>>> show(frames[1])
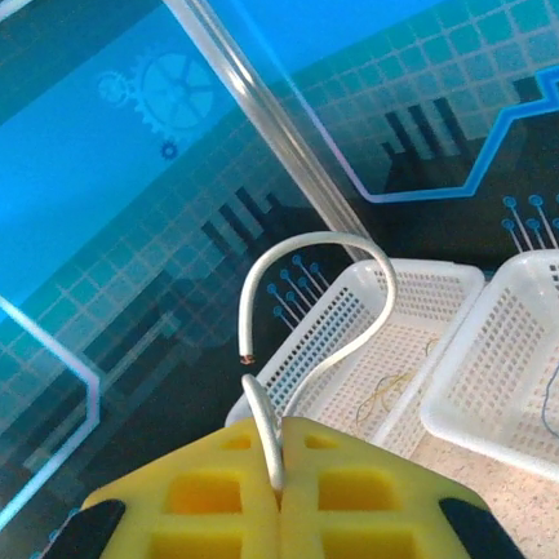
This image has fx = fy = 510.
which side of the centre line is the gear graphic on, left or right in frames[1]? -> left
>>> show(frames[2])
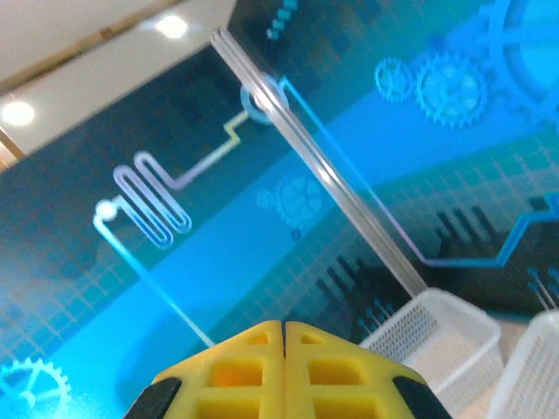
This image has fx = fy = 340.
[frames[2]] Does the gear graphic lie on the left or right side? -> right
